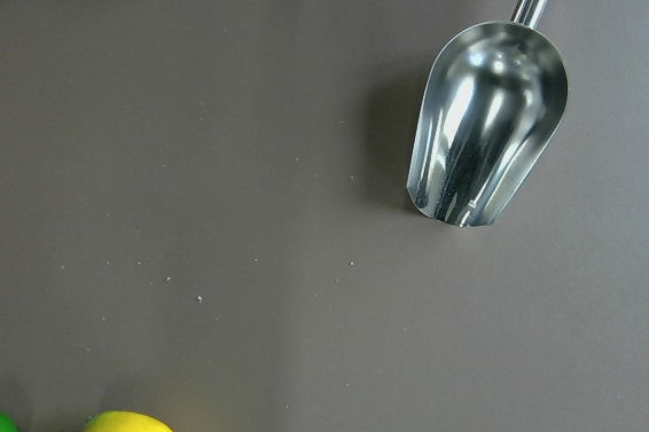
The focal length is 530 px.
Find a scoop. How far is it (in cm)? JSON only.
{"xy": [493, 105], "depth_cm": 39.2}
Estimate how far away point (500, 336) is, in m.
0.39
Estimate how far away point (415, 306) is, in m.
0.39
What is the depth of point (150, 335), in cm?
38.5
